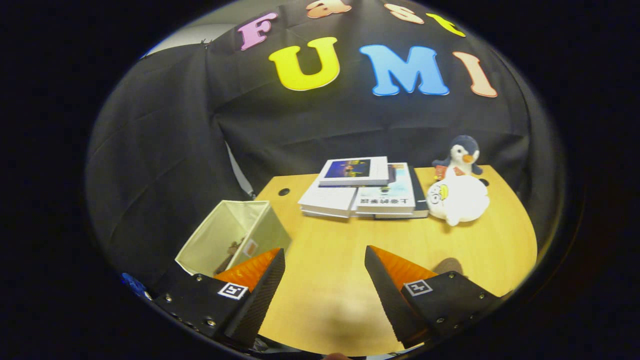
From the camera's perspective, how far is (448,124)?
1.720 feet

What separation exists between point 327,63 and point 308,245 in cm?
81.1

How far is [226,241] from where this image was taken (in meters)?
0.436

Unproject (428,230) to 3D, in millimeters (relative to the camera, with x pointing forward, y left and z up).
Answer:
(371, -283, -138)

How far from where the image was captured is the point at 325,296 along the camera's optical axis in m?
0.293

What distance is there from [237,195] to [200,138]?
1.716ft

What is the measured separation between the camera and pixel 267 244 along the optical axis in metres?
0.352

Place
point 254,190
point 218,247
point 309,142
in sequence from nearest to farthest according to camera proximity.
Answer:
1. point 218,247
2. point 309,142
3. point 254,190

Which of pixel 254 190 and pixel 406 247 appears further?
pixel 254 190

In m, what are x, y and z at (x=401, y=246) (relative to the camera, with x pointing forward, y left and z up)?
(0.358, -0.195, -0.176)

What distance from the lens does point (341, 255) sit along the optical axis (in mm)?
388

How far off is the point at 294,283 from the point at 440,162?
59.8 cm

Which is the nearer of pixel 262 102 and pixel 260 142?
pixel 262 102

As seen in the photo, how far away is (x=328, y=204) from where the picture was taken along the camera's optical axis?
18.69 inches

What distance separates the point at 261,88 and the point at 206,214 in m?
0.895

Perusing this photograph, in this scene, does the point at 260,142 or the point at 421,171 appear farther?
the point at 260,142

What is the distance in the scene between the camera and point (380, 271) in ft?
0.319

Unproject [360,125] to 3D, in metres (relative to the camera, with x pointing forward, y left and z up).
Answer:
(0.677, -0.158, 0.310)

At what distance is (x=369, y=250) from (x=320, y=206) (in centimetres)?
34.5

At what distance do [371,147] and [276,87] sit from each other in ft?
1.890

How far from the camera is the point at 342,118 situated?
2.222 ft

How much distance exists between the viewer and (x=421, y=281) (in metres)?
0.067

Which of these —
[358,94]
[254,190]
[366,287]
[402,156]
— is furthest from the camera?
[254,190]
